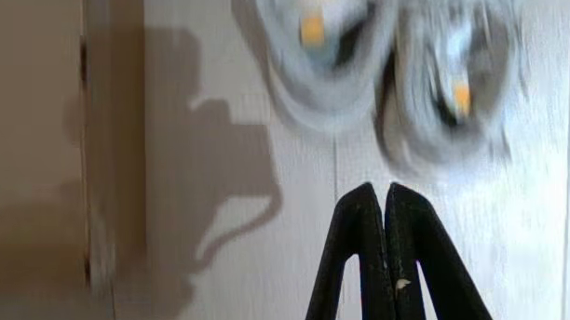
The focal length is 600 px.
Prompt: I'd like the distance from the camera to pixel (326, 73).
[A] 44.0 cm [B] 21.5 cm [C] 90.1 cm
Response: A

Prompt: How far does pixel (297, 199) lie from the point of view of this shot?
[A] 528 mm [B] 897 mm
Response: A

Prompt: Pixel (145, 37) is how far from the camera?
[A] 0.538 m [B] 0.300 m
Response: A

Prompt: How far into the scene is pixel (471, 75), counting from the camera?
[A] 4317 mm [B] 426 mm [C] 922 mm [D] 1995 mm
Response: B

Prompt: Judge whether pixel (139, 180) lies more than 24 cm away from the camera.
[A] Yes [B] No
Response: A

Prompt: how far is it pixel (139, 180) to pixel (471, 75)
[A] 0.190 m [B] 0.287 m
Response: B

